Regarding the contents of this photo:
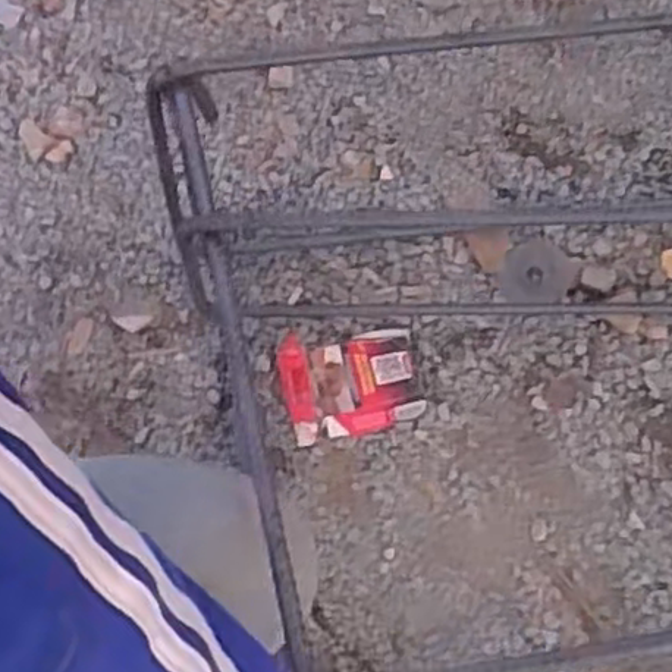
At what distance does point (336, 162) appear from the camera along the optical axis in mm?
909

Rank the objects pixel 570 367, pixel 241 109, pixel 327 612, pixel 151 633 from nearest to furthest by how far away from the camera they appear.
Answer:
pixel 151 633, pixel 327 612, pixel 570 367, pixel 241 109

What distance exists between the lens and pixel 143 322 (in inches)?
33.23

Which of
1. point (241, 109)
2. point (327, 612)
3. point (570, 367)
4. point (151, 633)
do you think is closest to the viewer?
point (151, 633)

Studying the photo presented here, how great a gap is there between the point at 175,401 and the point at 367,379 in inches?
6.17

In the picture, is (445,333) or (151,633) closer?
(151,633)

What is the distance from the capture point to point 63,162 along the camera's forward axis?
899 mm

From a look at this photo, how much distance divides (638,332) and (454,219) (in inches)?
7.54

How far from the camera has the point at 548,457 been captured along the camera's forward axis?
2.667 ft

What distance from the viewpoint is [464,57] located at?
0.964m

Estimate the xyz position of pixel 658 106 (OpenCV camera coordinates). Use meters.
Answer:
(0.323, -0.230, 0.962)

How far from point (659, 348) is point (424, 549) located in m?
0.268

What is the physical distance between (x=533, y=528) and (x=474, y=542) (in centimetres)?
4.8

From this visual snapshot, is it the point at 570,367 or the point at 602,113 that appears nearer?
the point at 570,367

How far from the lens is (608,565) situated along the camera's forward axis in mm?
773

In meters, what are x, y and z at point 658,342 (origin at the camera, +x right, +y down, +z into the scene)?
(0.278, 0.006, 0.846)

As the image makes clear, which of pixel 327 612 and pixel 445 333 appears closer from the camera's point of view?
pixel 327 612

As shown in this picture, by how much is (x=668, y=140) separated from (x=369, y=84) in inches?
11.79

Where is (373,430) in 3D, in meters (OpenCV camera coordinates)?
(0.031, 0.076, 0.812)

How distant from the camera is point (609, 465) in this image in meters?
0.811

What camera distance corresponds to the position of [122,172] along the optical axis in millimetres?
903

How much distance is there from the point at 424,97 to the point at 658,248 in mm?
266

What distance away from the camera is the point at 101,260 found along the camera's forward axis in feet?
2.837
